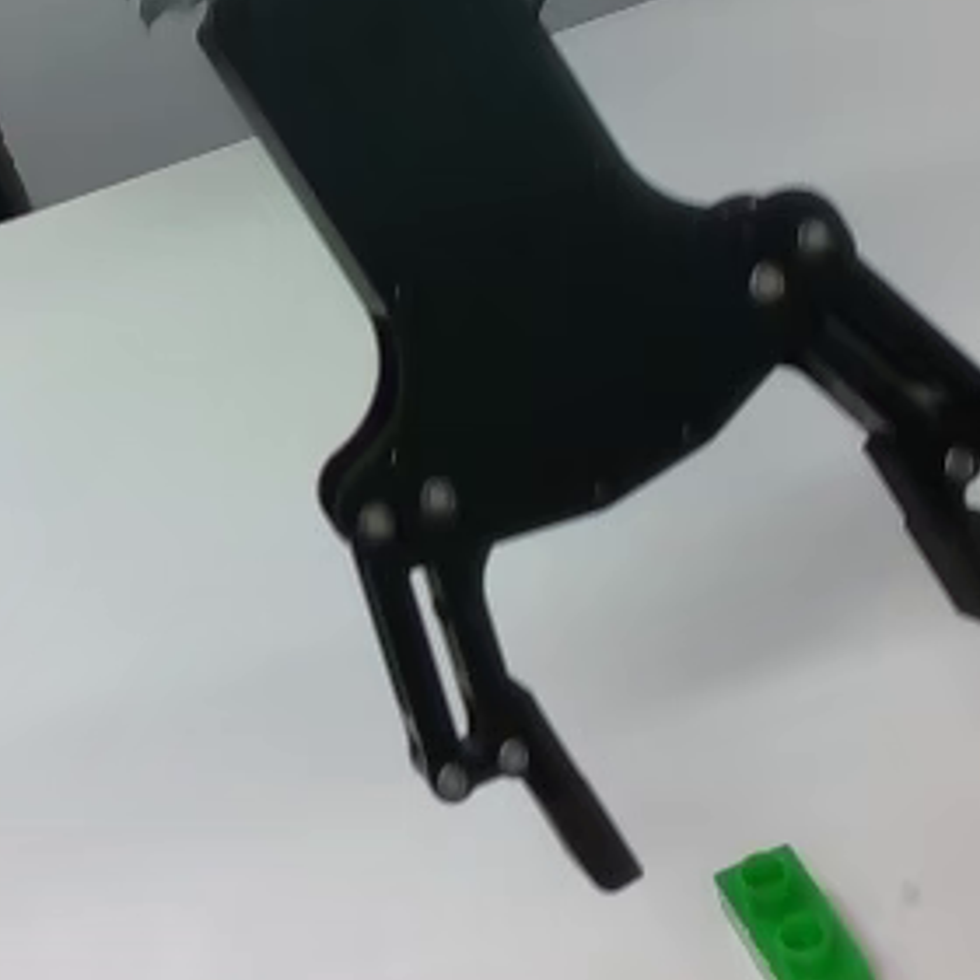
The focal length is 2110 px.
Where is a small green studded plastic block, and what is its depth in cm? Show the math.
Pixel: (806, 929)
Opposite edges: (757, 961), (837, 911)
Size in the image = sqrt((837 - 757)^2 + (961 - 911)^2) = 94 px
Real size: about 1.6 cm
Distance from the camera = focal length * real size / size in the image = 2110 * 1.6 / 94 = 35.9 cm
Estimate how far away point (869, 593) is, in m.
0.446
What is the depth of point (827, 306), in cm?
31.5
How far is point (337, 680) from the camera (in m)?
0.478
